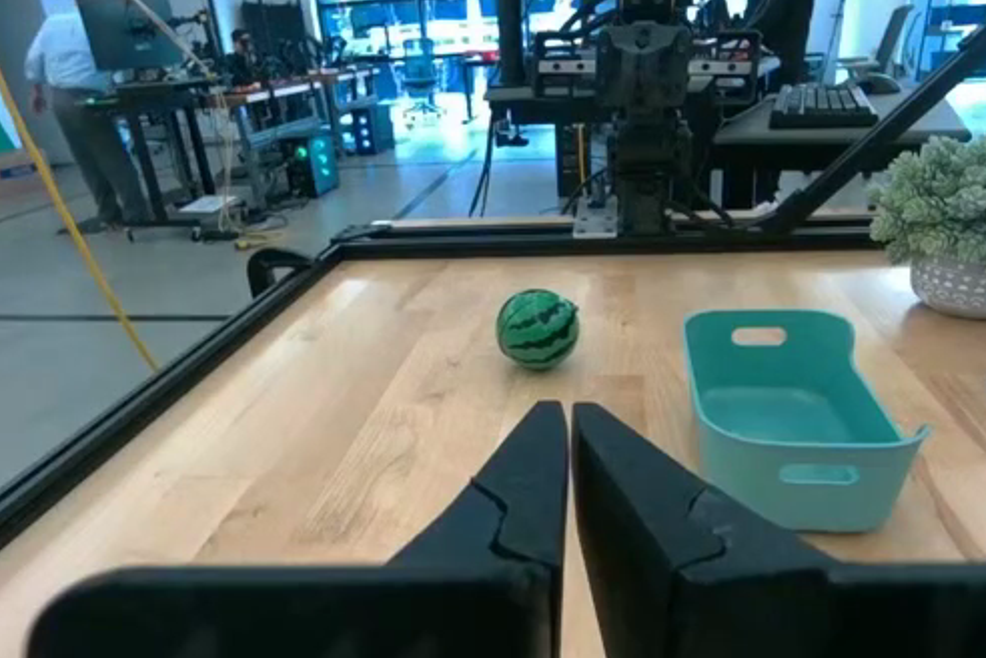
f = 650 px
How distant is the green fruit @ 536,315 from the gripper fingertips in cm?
35.5 cm
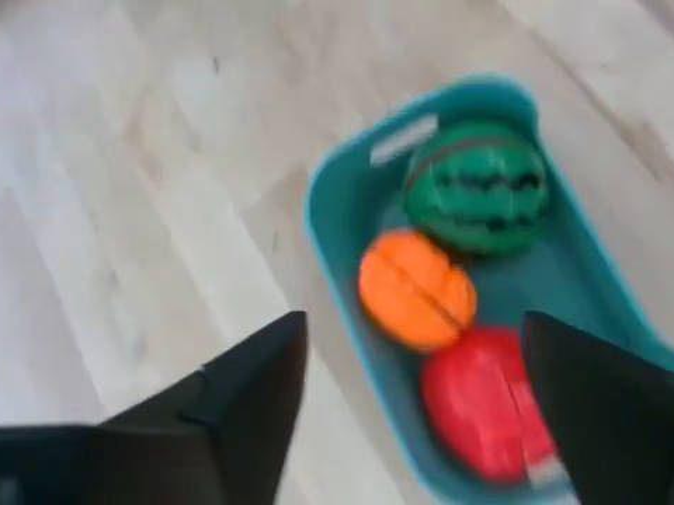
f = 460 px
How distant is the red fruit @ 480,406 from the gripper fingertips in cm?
7.6 cm
